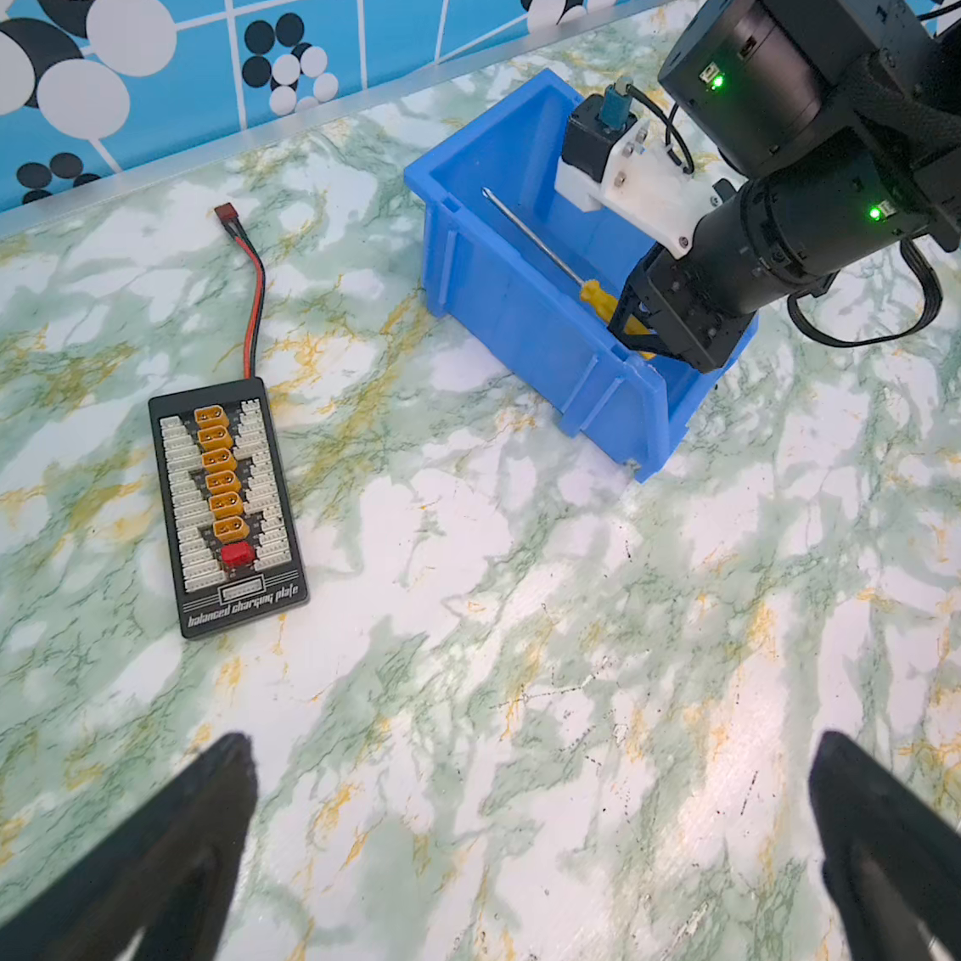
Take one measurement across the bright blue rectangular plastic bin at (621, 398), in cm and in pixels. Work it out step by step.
Physical size ≈ 24.1 cm
Opposite edges: (453, 135), (684, 436)
Apparent size = √((684 − 453)² + (436 − 135)²) = 379 px
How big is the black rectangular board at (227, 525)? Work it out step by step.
Physical size ≈ 14.1 cm
Opposite edges: (201, 388), (246, 621)
Apparent size = √((246 − 201)² + (621 − 388)²) = 237 px
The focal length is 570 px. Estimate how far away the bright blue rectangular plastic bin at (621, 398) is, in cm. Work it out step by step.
Distance = focal length × physical size / apparent size = 570 × 24.1 / 379 = 36.2 cm
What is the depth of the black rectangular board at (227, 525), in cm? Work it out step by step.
Distance = focal length × physical size / apparent size = 570 × 14.1 / 237 = 33.9 cm
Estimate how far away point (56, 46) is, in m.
0.37
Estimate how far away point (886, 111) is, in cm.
19.7
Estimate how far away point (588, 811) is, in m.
0.35
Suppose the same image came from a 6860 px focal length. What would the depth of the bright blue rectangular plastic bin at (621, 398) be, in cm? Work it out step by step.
Distance = focal length × physical size / apparent size = 6860 × 24.1 / 379 = 436.2 cm
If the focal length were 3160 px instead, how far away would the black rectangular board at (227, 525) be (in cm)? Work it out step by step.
Distance = focal length × physical size / apparent size = 3160 × 14.1 / 237 = 188.0 cm
